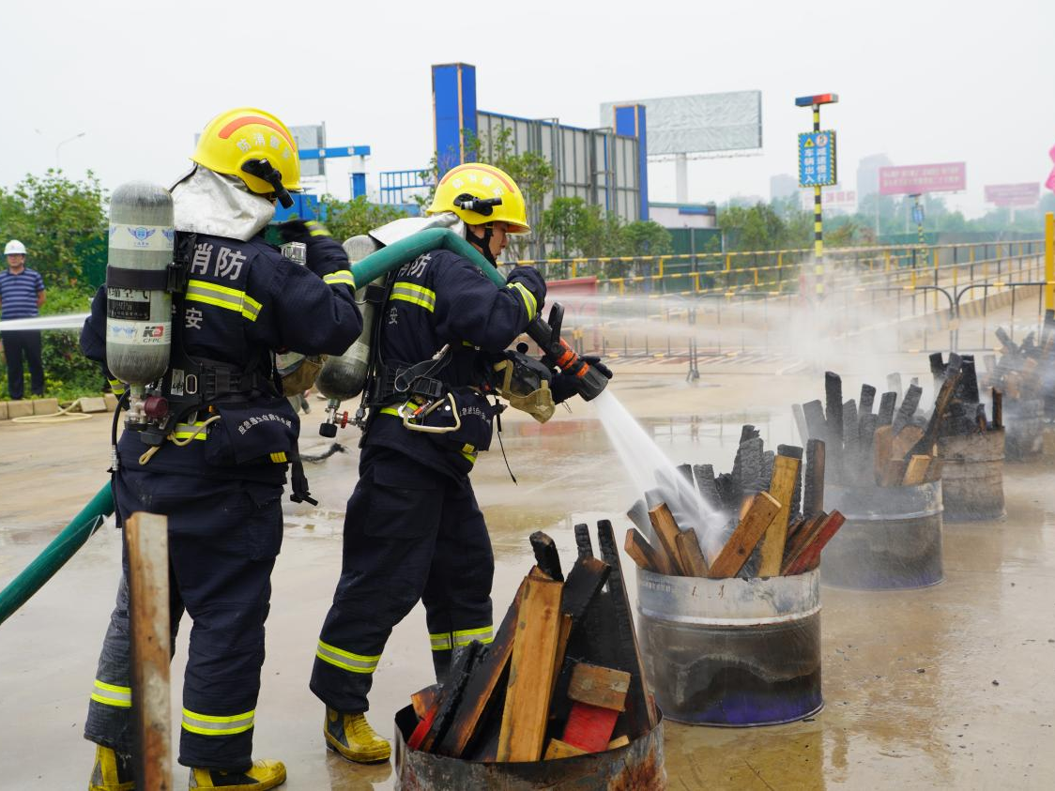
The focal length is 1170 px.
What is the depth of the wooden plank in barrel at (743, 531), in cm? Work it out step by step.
Edge pixels: (771, 494), (718, 579)
Real span ≈ 31.0 cm
Apparent span = √((771 − 718)² + (579 − 494)²) = 100 px
Distance = focal length × real span / apparent span = 1170 × 31.0 / 100 = 362.7 cm
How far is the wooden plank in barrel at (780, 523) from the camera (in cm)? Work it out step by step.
Edge pixels: (790, 445), (767, 577)
Real span ≈ 42.1 cm
Apparent span = √((790 − 767)² + (577 − 445)²) = 134 px
Distance = focal length × real span / apparent span = 1170 × 42.1 / 134 = 367.6 cm
